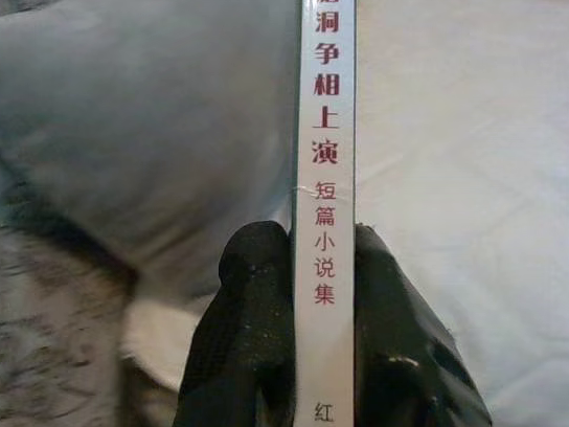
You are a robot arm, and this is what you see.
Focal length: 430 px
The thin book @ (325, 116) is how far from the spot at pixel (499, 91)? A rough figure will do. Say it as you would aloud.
Fifty-one centimetres
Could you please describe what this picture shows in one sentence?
A black two-fingered gripper is holding a thin book by its sides, with the Chinese text on its spine facing the camera and pale, soft-looking fabric in the background.
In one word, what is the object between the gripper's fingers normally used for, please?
Reading
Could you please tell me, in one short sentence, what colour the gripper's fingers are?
The gripper's fingers are black.
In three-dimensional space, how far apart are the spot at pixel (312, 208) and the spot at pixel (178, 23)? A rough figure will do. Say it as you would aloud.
Thirty centimetres
